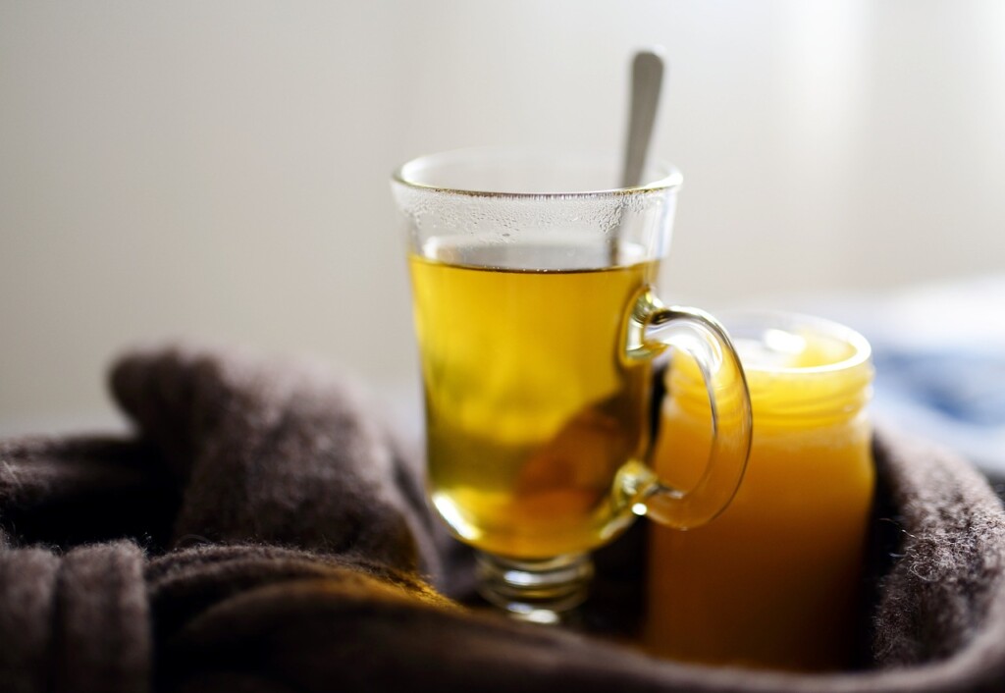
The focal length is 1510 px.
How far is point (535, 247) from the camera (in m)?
0.426
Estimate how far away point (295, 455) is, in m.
0.455
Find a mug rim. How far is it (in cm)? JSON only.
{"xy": [528, 153], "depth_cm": 48.8}
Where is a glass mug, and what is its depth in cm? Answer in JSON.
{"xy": [553, 362], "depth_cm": 43.1}
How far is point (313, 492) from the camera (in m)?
0.444
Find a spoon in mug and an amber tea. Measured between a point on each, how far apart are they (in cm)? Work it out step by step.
Spoon in mug: pixel (641, 114), depth ≈ 46.5 cm
Amber tea: pixel (531, 391), depth ≈ 43.3 cm
Difference across the image ≈ 9.1 cm
Depth difference = 46.5 - 43.3 = 3.2 cm
Straight-line distance = sqrt(difference across the image^2 + depth difference^2) = sqrt(9.1^2 + 3.2^2) = 9.6 cm
